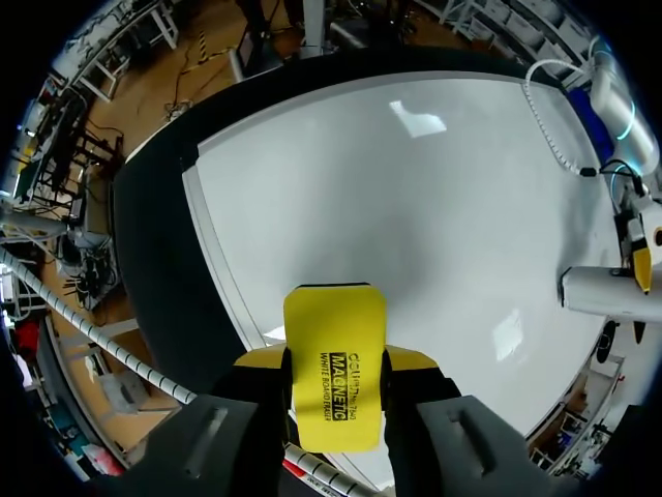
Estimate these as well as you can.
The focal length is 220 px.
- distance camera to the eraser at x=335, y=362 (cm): 8.9
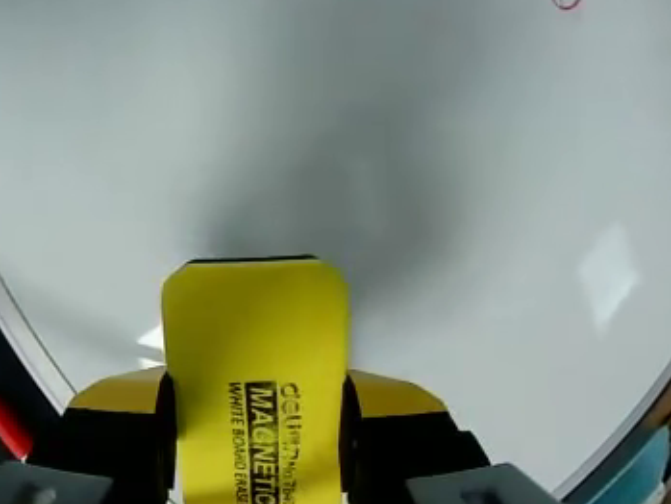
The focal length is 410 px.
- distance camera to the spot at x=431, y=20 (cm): 16.3
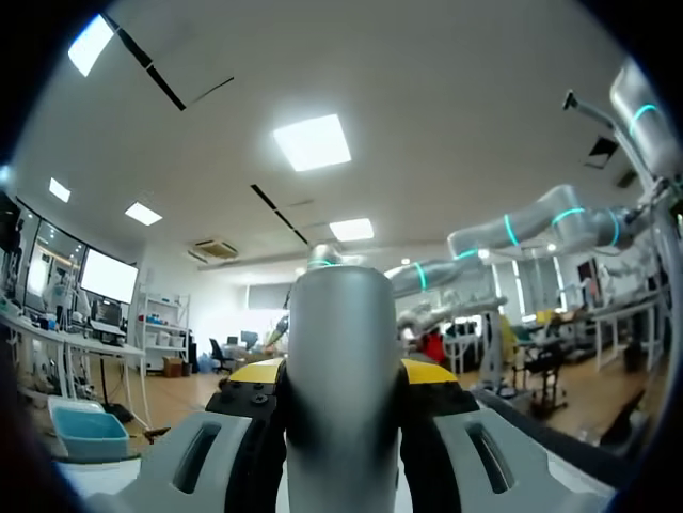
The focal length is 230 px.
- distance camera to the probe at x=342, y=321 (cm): 8.3
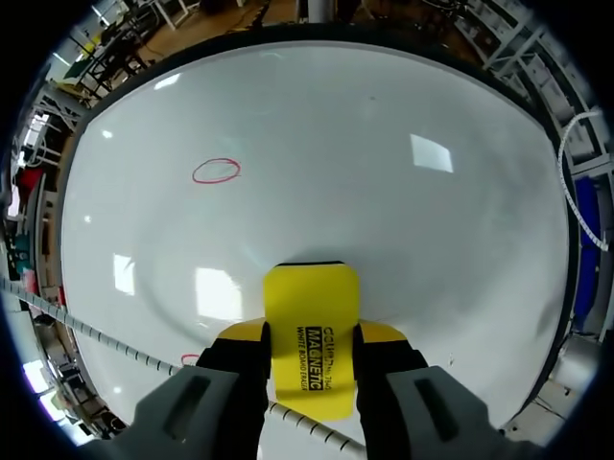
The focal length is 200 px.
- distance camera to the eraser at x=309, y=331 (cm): 9.1
